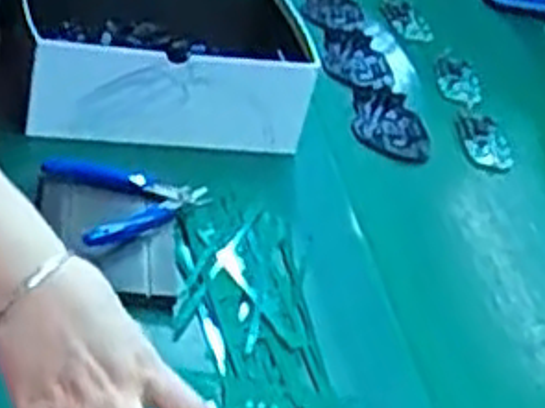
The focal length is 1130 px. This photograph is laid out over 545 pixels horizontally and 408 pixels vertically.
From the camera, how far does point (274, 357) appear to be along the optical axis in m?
0.774

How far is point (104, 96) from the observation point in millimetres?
923

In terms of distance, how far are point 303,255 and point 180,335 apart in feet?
0.471

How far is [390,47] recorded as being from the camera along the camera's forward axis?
1.261 m

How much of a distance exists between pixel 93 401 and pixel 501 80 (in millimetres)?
1004

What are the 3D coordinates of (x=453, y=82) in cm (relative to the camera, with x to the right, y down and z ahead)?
(18.8, -12.8, 121.0)

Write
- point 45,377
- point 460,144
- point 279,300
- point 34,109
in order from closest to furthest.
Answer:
point 45,377, point 279,300, point 34,109, point 460,144

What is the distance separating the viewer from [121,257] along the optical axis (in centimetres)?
79.7

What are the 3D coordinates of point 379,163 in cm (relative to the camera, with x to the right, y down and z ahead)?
(9.6, -3.7, 103.9)

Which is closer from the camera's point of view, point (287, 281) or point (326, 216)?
point (287, 281)

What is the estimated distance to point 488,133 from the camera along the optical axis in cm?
113.1

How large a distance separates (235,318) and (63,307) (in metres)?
0.252

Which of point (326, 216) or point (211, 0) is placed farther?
point (211, 0)

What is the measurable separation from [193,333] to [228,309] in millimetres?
34

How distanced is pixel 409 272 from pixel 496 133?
0.289m

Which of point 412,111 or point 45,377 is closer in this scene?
point 45,377

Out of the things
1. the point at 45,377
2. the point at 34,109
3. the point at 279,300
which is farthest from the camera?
the point at 34,109

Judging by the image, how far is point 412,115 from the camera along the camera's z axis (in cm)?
112.8

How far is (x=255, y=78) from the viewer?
0.961m

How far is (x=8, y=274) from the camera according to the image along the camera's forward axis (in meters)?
0.541

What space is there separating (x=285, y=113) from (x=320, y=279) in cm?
18.6

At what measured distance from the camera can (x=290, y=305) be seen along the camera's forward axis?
2.671ft

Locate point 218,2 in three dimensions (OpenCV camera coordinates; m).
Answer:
(-0.054, -0.202, 1.134)
